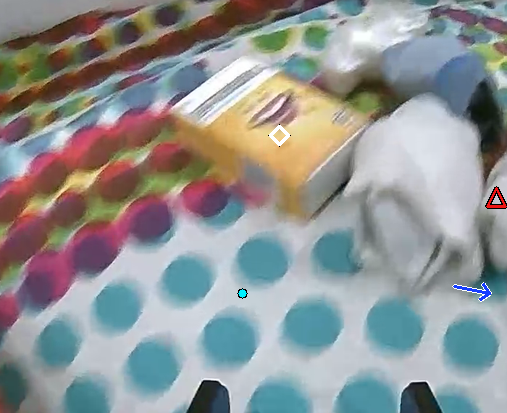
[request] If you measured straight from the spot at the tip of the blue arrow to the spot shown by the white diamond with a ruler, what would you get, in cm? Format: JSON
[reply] {"value_cm": 11.5}
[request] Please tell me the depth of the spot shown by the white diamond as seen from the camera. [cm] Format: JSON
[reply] {"value_cm": 19.5}
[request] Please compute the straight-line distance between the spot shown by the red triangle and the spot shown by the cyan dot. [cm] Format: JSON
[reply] {"value_cm": 11.1}
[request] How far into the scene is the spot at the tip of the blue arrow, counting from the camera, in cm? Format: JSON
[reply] {"value_cm": 16.9}
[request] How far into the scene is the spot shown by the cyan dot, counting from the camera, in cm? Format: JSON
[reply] {"value_cm": 18.5}
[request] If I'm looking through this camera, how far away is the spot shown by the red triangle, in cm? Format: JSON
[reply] {"value_cm": 15.4}
